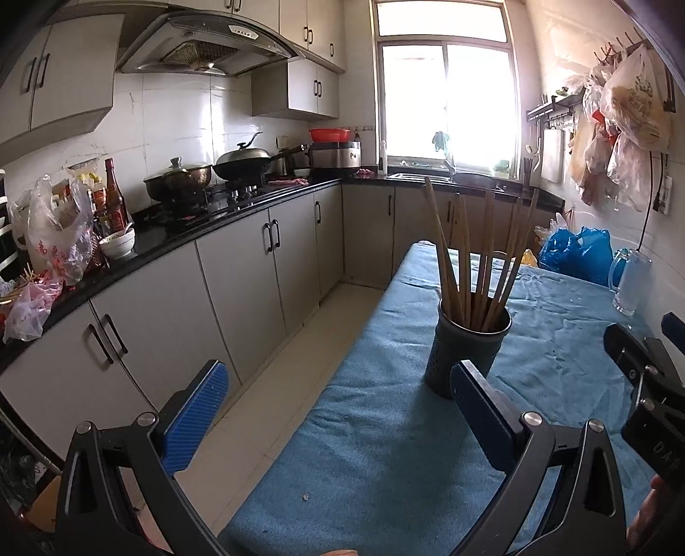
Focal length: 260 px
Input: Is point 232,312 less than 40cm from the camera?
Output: No.
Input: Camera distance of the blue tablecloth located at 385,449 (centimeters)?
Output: That's 21.2cm.
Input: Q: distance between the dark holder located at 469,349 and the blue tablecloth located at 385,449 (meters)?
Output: About 0.124m apart.
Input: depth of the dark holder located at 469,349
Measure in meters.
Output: It's roughly 0.221m from the lens.
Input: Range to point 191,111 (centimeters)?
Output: Close to 100.3cm.
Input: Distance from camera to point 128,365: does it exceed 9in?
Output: Yes.
